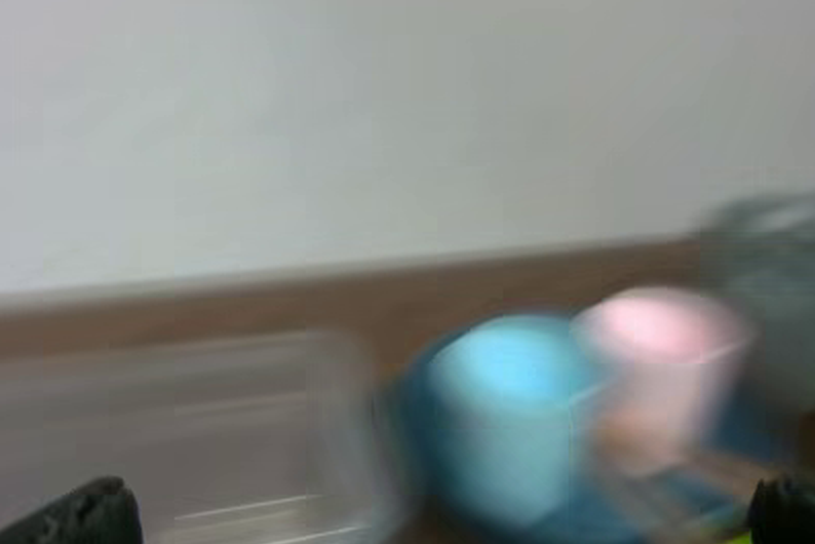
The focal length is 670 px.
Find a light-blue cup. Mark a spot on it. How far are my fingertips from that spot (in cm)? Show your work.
Where the fingertips would meet: at (435, 510), depth ≈ 9.5 cm
Light-blue cup: at (516, 376), depth ≈ 35.8 cm
Forward = object depth - fingertip depth = 35.8 - 9.5 = 26.3 cm
Right of the fingertips ≈ 4.1 cm
Down from the fingertips ≈ 2.1 cm
Distance = sqrt(forward^2 + right^2 + down^2) = sqrt(26.3^2 + 4.1^2 + 2.1^2) = 26.7 cm
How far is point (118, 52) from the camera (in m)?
0.512
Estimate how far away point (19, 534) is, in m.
0.073
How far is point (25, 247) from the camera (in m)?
0.547
